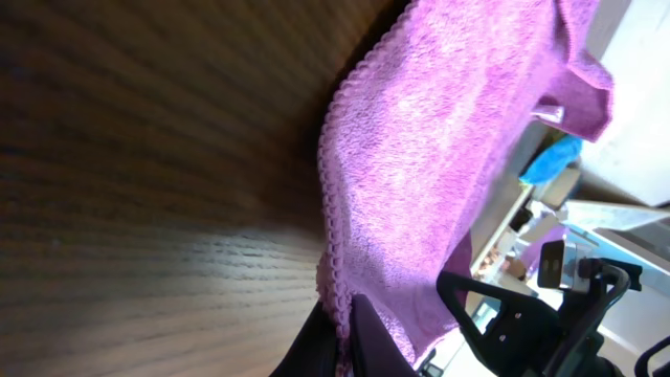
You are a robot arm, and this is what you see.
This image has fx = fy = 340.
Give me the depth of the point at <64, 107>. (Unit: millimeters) 44 mm.
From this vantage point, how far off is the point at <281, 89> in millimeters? 71 mm.
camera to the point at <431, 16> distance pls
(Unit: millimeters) 99 mm.
